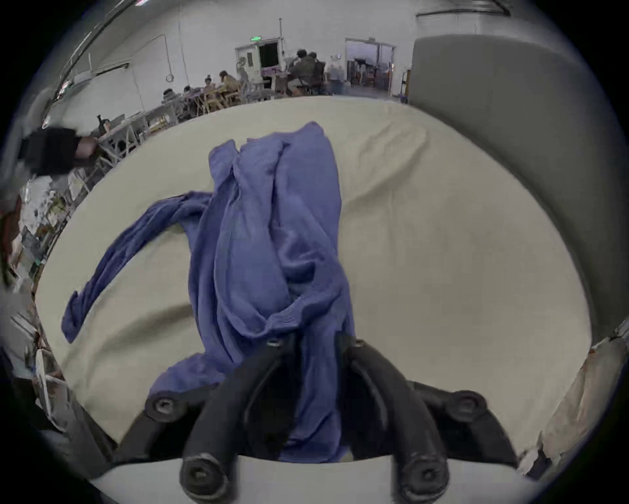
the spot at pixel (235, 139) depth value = 40.5 cm
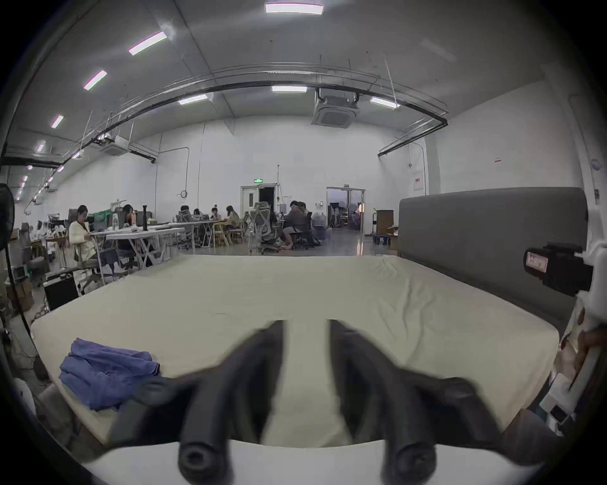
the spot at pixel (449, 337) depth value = 36.2 cm
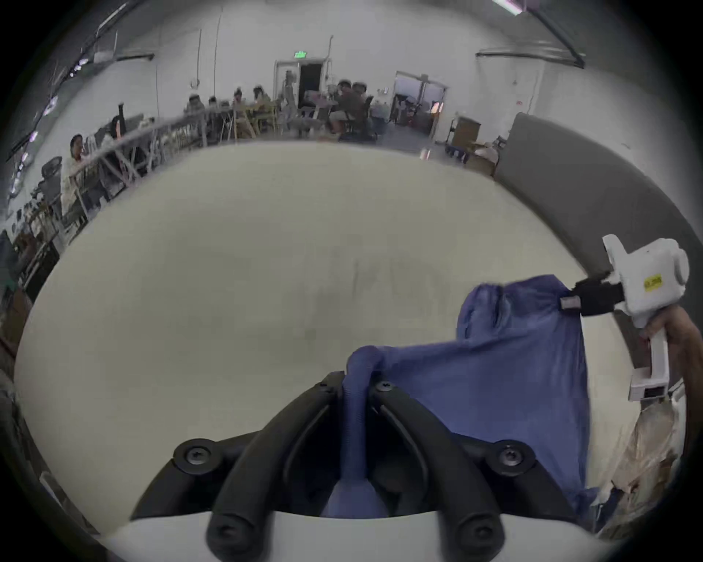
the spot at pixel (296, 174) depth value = 55.2 cm
